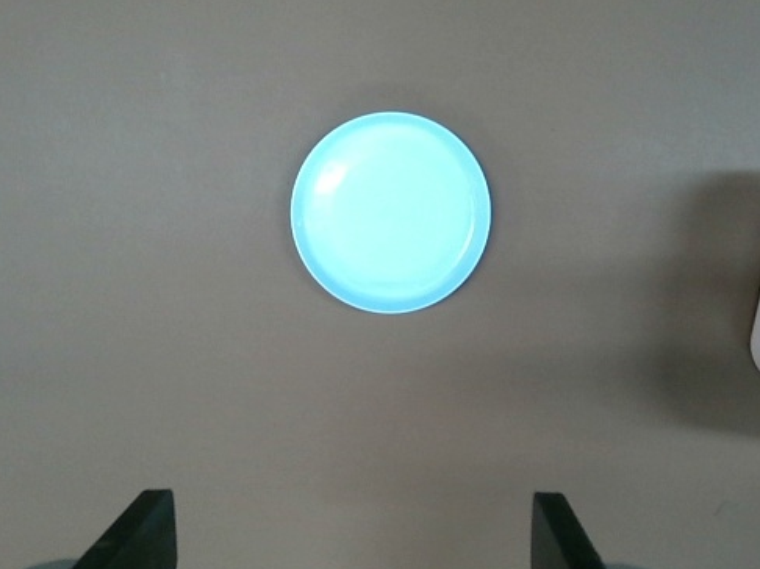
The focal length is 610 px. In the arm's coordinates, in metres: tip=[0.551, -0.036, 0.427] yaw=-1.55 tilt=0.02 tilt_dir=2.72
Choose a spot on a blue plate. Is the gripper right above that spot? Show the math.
Blue plate: at (391, 197)
Spot straight below the gripper: (384, 316)
Offset right in the image: about 0.008 m
Offset up in the image: about 0.112 m
Image right, in the arm's axes = (cos(yaw), sin(yaw)) = (cos(-1.55), sin(-1.55)) = (0.021, -1.000)
Image up, in the arm's axes = (-sin(yaw), cos(yaw)) = (1.000, 0.021)
Move = offset right * image right + offset up * image up = 0.008 * (0.021, -1.000) + 0.112 * (1.000, 0.021) = (0.112, -0.006) m
Target = tip + move = (0.551, -0.036) + (0.112, -0.006) = (0.663, -0.042) m
Length of the move = sqrt(0.112^2 + (-0.006)^2) = 0.112 m
Lined up (within 0.02 m)? 0.112 >= 0.02, so no
